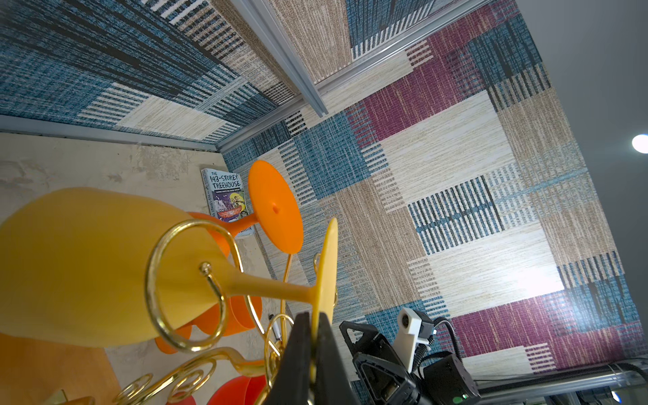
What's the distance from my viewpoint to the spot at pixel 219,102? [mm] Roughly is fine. 563 millimetres
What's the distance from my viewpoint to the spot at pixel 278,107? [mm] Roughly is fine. 739 millimetres
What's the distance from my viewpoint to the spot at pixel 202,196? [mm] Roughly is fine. 610 millimetres
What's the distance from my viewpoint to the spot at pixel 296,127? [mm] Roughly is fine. 759 millimetres
